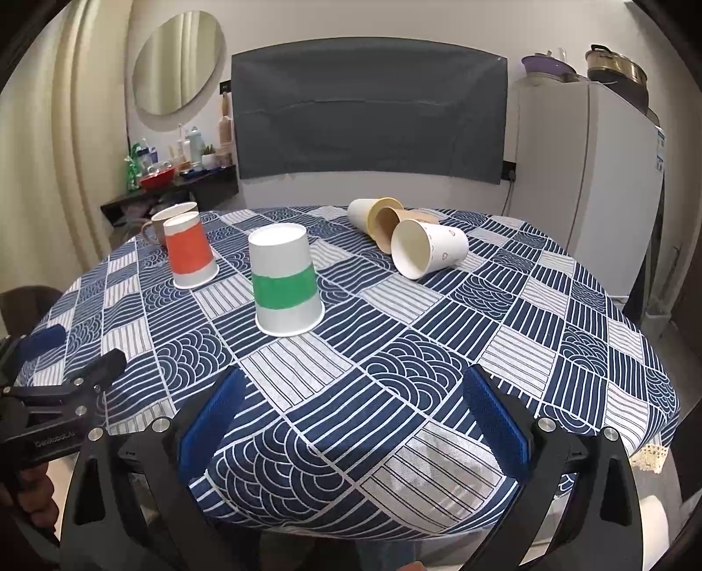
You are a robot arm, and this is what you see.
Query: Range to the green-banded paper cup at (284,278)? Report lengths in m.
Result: 0.225
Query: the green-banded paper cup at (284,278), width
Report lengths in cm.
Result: 5.8
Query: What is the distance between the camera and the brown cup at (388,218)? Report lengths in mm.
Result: 398
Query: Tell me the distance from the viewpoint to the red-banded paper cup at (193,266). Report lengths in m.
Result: 0.315
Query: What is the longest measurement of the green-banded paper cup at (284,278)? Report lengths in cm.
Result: 10.6
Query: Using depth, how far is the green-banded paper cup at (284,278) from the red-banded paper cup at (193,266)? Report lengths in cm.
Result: 17.6
